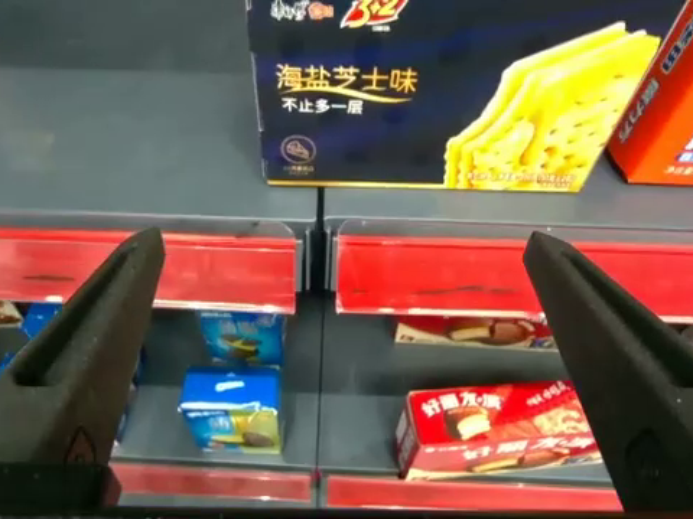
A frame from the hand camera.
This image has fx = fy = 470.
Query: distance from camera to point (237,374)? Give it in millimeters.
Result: About 455mm
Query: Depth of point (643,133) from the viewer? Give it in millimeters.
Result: About 234mm
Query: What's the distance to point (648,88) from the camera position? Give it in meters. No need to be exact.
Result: About 0.23m
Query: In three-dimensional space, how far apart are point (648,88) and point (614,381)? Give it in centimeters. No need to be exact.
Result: About 19cm
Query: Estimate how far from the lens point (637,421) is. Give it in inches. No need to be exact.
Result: About 3in
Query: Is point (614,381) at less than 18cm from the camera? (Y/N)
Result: Y
